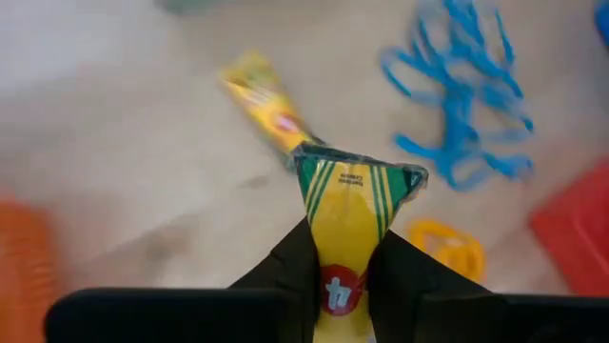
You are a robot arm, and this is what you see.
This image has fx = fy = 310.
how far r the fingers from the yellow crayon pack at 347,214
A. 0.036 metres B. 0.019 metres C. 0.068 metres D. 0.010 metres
A.

